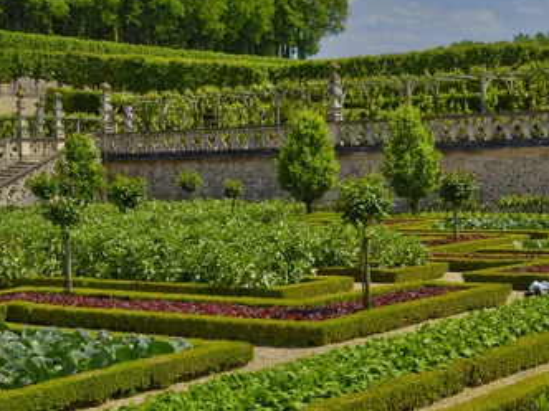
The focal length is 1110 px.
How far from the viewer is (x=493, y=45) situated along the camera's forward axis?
1829 inches

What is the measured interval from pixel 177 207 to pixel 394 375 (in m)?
17.7

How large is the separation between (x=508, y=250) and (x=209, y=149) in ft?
59.7

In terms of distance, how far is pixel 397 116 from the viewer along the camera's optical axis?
27.3 metres

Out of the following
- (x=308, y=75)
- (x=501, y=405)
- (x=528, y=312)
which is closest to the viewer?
(x=501, y=405)

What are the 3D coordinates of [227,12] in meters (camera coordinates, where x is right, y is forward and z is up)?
(-3.36, 80.80, 13.87)

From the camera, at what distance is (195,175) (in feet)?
107

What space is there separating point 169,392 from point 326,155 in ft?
68.2

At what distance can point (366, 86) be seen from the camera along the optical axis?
127 feet

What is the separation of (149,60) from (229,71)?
180 inches

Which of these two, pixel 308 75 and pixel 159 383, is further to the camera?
pixel 308 75

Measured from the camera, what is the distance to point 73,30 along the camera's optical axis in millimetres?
76823

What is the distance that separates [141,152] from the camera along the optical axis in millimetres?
38529

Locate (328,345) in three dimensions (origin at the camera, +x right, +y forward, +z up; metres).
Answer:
(0.59, 12.07, -1.53)

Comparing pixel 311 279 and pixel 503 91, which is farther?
pixel 503 91

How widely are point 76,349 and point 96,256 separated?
725 centimetres

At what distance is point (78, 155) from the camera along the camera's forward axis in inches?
1306

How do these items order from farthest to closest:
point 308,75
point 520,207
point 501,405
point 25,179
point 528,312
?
point 308,75 > point 25,179 > point 520,207 > point 528,312 > point 501,405

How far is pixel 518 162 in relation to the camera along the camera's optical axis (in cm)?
2950

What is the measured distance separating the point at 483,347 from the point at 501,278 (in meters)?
5.55

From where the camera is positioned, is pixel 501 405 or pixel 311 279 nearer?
pixel 501 405

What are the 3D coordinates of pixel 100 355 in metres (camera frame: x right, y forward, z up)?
(-1.63, 10.44, -1.41)

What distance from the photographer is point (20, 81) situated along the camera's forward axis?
184 feet
